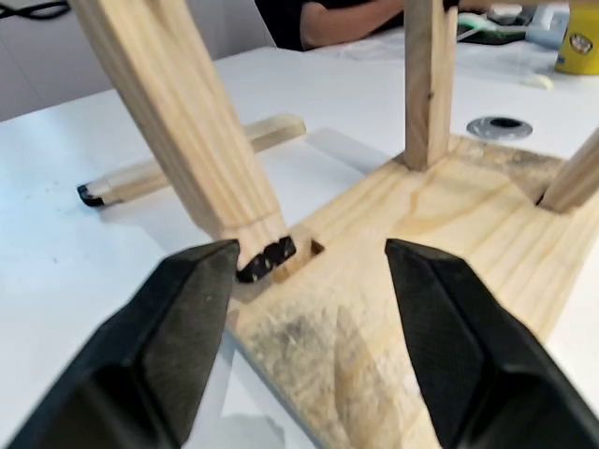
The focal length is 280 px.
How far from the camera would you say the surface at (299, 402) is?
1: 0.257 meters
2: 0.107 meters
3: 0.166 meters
2
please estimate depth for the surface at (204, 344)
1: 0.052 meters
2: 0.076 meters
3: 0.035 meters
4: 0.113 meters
2
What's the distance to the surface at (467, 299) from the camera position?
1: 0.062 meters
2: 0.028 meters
1
